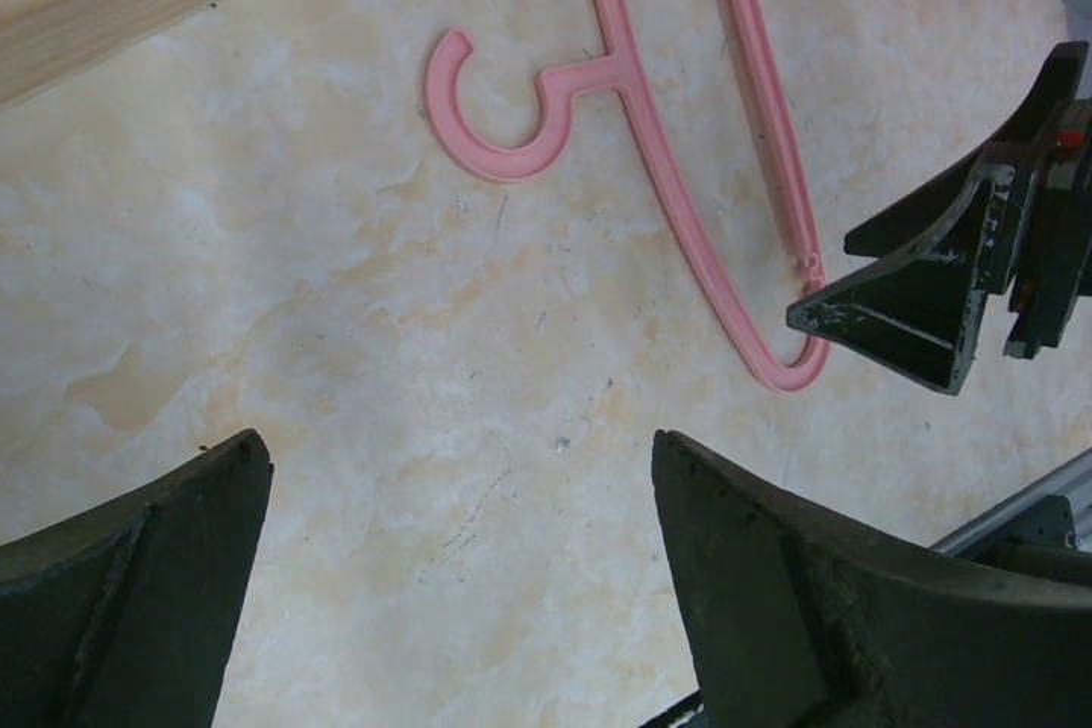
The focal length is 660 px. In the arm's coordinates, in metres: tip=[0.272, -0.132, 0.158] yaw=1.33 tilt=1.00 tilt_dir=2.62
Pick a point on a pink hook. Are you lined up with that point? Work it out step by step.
Pink hook: at (611, 72)
Spot straight below the gripper: (326, 432)
Offset right in the image ≈ 0.147 m
Offset up in the image ≈ 0.190 m
Image right, in the arm's axes = (cos(yaw), sin(yaw)) = (cos(1.33), sin(1.33)) = (0.238, 0.971)
Image up, in the arm's axes = (-sin(yaw), cos(yaw)) = (-0.971, 0.238)
Move = offset right × image right + offset up × image up = 0.147 × (0.238, 0.971) + 0.190 × (-0.971, 0.238) = (-0.150, 0.188) m
Target = tip + move = (0.272, -0.132) + (-0.150, 0.188) = (0.122, 0.056) m
Distance to move = √((-0.150)² + 0.188²) = 0.241 m
Lined up (within 0.02 m)? 0.241 ≥ 0.02, so no
